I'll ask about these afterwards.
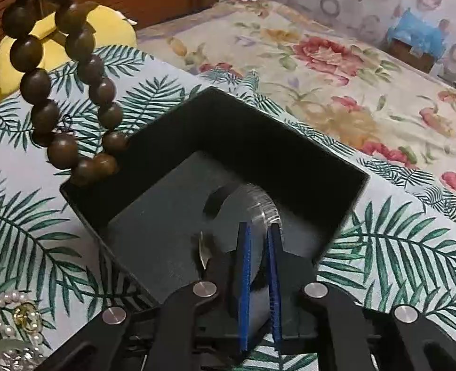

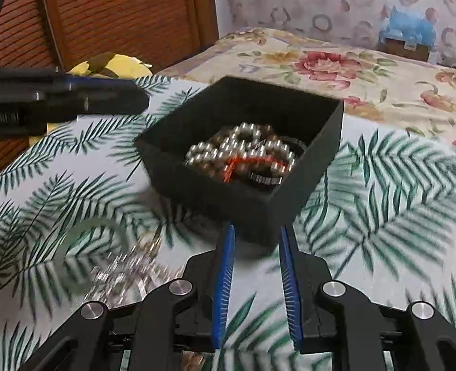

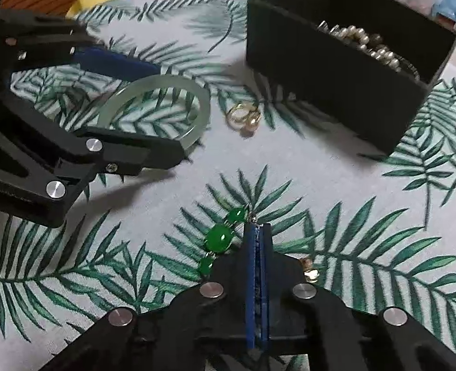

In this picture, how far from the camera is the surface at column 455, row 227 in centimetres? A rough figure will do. Approx. 13 cm
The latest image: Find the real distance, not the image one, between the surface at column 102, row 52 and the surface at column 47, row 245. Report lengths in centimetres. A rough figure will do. Approx. 12 cm
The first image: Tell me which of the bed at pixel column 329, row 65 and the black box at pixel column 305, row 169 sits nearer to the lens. The black box
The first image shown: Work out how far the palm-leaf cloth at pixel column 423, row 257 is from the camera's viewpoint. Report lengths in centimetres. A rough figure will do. Approx. 18 cm
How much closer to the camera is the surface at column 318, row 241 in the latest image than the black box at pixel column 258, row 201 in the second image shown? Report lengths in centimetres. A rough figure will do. 3 cm
